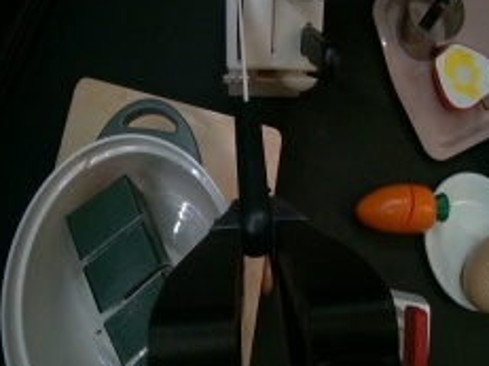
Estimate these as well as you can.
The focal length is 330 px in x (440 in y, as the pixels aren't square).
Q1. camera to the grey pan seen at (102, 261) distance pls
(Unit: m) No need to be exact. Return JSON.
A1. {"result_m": 0.17}

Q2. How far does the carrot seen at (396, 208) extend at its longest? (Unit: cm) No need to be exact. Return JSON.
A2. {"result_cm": 8}

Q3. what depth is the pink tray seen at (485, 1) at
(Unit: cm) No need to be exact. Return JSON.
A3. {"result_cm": 35}

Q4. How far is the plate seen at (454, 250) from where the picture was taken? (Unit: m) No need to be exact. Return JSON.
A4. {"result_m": 0.31}

